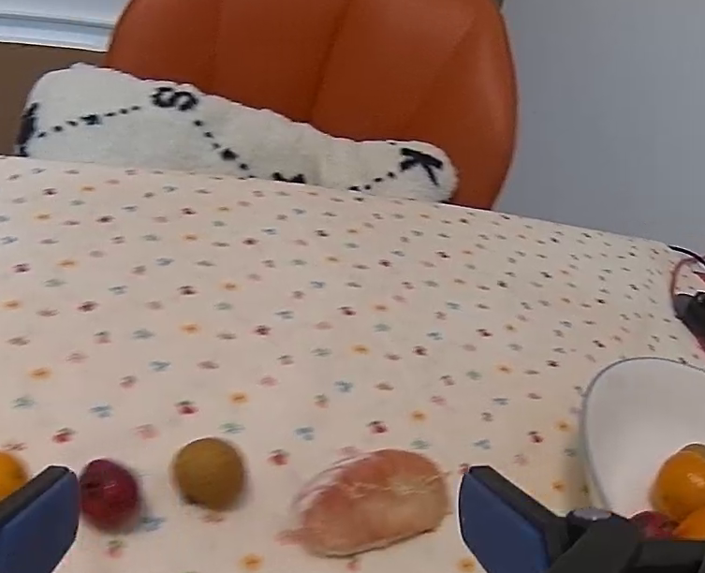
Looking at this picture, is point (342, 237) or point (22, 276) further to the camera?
point (342, 237)

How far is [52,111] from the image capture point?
2.230ft

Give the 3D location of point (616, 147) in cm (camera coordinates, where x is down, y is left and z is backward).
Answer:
(-29.2, -55.9, -137.5)

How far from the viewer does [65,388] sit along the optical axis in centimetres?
27.7

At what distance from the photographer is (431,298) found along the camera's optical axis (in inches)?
17.05

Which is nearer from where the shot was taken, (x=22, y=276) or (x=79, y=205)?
(x=22, y=276)

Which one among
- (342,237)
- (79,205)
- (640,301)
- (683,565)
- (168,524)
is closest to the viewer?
(683,565)

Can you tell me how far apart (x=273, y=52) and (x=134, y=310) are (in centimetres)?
54.9

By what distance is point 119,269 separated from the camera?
0.358 meters

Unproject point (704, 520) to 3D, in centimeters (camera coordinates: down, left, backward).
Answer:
(10.2, -16.1, -27.3)

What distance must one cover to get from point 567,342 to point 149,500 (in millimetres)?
295

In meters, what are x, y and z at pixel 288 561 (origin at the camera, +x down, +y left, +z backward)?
(0.101, 0.022, -0.243)

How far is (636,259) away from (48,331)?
502mm

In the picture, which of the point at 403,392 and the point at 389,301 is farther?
the point at 389,301

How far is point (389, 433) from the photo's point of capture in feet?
1.048

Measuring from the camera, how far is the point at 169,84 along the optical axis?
0.726 metres

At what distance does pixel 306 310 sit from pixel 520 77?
1486 mm

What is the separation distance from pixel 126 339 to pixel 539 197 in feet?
4.662

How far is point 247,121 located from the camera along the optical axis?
733mm

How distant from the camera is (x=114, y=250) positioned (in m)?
0.373

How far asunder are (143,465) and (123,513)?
0.037 metres

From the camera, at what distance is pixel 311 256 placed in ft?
1.410

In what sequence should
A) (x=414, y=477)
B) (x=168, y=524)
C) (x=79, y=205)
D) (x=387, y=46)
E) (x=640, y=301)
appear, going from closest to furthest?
(x=168, y=524)
(x=414, y=477)
(x=79, y=205)
(x=640, y=301)
(x=387, y=46)
